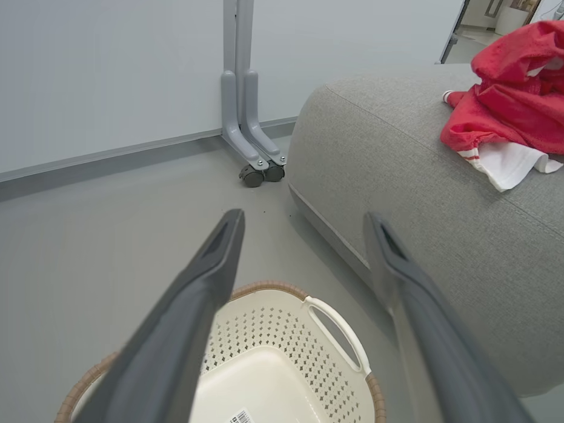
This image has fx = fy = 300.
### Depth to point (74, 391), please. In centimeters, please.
28.3

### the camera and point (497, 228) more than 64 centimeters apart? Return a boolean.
false

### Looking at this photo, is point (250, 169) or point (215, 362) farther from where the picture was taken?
point (250, 169)

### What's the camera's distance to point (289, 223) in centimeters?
70.5

